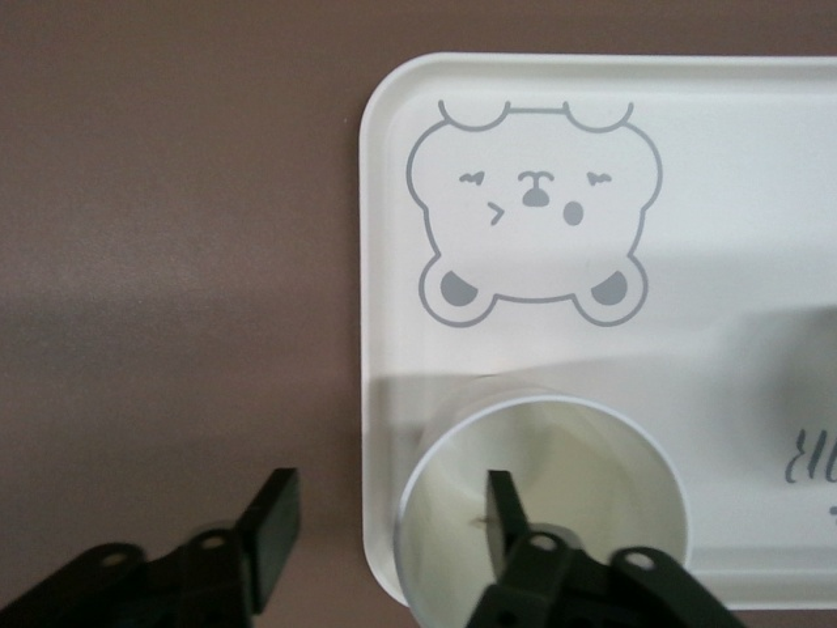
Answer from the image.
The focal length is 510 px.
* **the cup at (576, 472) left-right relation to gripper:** Right
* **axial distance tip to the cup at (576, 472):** 3.7 centimeters
